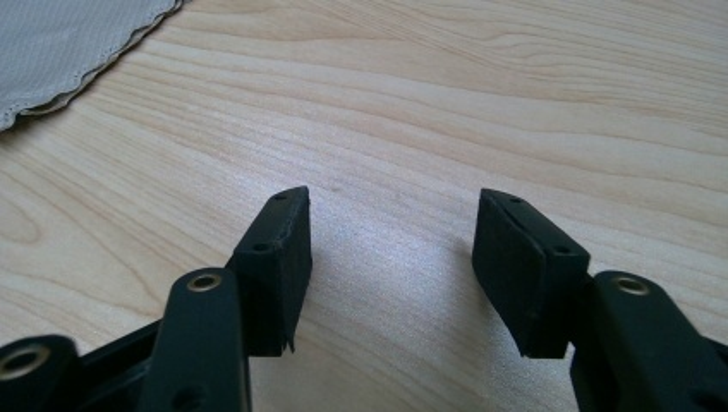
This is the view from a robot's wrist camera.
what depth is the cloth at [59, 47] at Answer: About 150 mm.
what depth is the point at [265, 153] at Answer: About 128 mm.
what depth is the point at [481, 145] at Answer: About 130 mm.
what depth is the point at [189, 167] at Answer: About 125 mm.
